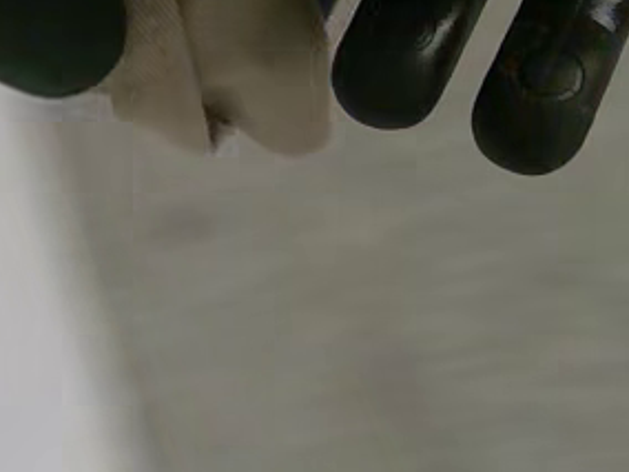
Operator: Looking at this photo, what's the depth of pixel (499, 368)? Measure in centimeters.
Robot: 47.2
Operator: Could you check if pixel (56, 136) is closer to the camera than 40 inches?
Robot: Yes.
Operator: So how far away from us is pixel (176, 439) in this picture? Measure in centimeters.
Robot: 50.1
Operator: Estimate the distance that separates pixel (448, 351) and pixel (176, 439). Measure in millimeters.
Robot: 160
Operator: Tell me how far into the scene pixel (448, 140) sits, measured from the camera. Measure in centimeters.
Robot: 48.5
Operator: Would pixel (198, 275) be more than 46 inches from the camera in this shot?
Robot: No.
